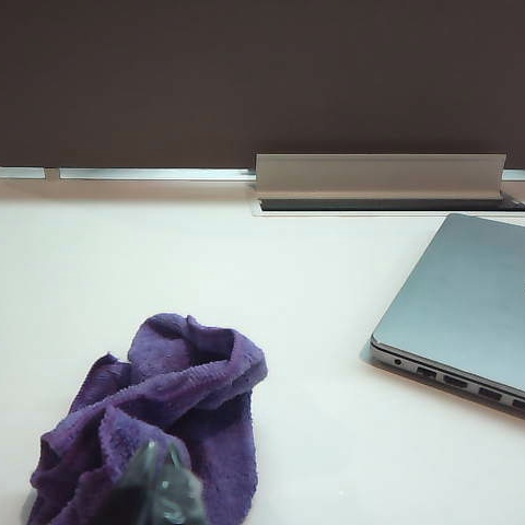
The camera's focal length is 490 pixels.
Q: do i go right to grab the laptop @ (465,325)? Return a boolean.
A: true
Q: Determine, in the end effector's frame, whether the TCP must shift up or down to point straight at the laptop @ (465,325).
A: down
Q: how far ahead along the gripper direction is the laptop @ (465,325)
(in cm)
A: about 26.4 centimeters
